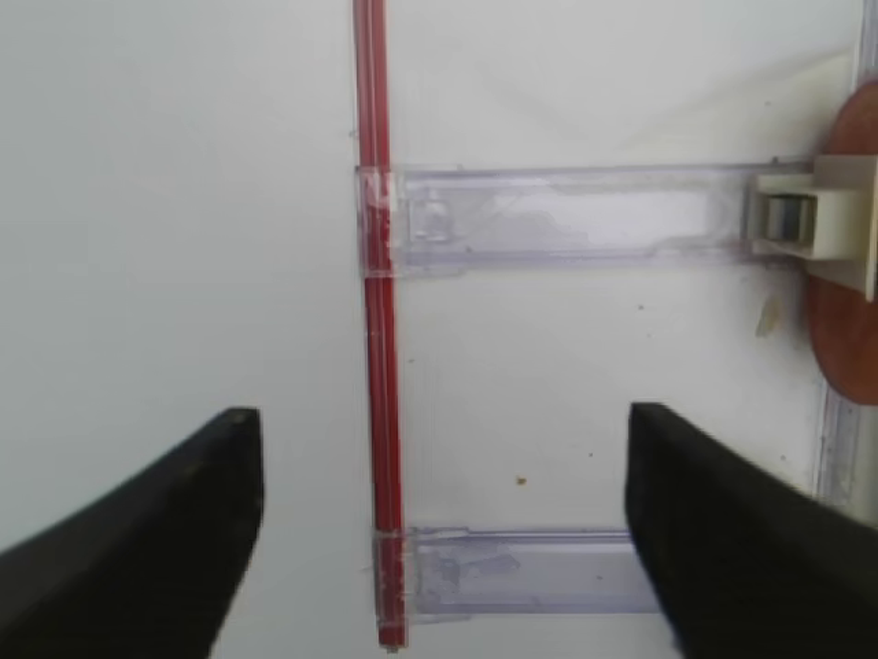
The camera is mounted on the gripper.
In the photo, the red strip @ (x=373, y=316) is found to the left of the gripper.
From where the picture was taken, the red strip @ (x=373, y=316) is about 24.6 cm away.
